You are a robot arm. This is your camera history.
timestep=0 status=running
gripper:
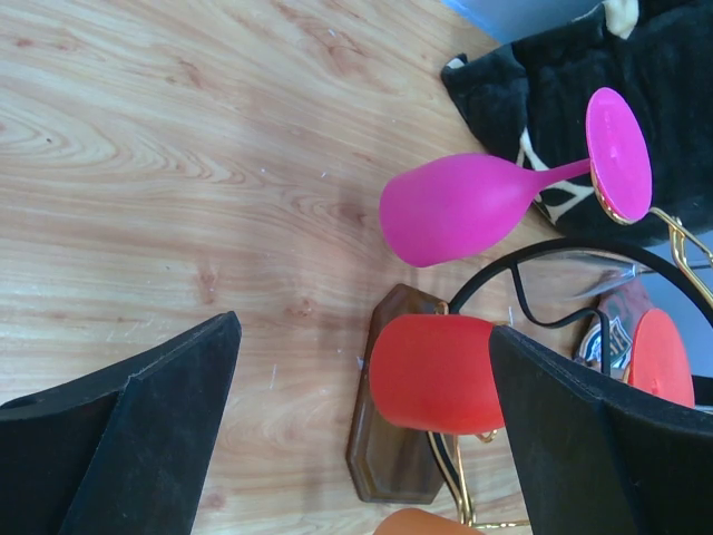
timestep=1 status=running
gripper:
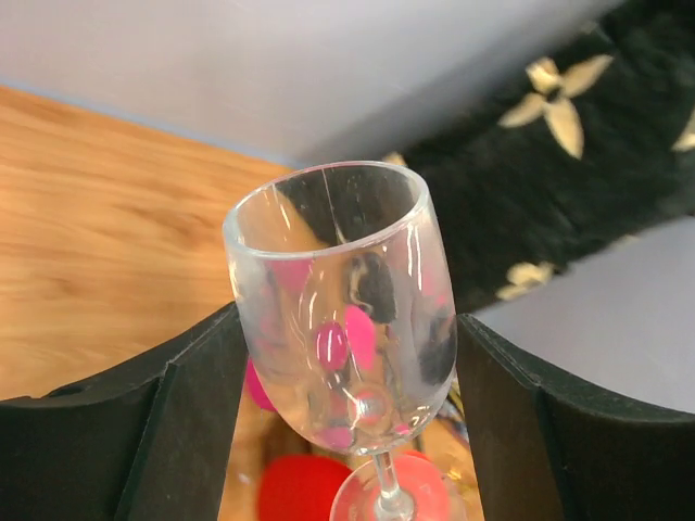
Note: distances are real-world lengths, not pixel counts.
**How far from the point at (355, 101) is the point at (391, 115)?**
0.077 meters.

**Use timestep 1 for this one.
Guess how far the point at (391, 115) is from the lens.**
0.693 meters.

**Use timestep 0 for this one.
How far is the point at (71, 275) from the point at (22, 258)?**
0.030 meters.

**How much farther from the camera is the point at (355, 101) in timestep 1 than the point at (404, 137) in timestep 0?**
0.136 meters.

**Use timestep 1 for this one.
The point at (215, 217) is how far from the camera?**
0.618 meters.

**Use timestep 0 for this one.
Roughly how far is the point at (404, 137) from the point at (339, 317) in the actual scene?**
0.229 meters.

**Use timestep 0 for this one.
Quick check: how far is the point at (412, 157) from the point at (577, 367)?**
0.440 meters.

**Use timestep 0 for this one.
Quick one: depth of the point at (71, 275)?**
0.300 meters.

